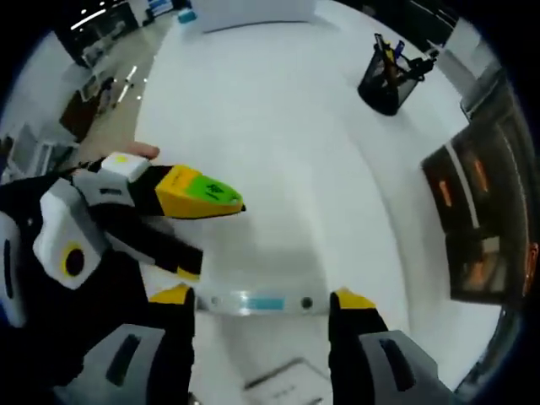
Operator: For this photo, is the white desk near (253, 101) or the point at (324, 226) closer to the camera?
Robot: the point at (324, 226)
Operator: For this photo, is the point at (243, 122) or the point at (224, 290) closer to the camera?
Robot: the point at (224, 290)
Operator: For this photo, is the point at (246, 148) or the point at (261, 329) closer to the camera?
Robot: the point at (261, 329)
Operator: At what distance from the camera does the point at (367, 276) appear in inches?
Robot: 6 in
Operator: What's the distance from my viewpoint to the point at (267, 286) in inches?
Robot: 7 in
